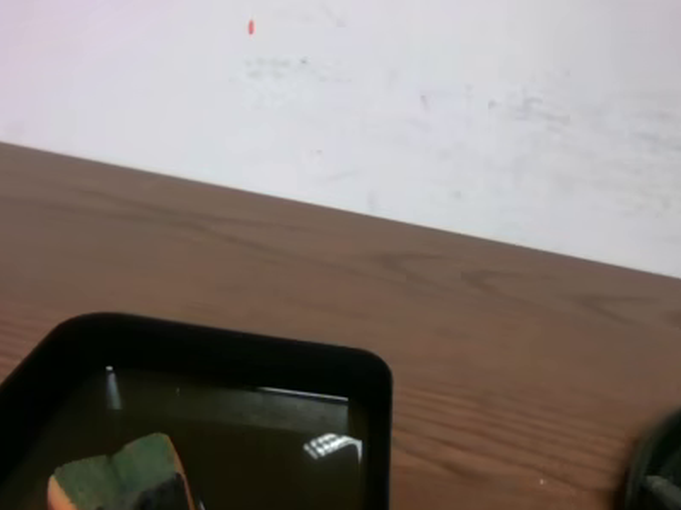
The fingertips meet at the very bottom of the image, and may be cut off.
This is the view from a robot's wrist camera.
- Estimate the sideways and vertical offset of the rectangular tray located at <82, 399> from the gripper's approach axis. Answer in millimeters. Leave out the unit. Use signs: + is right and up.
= [-186, -113]
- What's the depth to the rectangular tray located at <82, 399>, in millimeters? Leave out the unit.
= 313
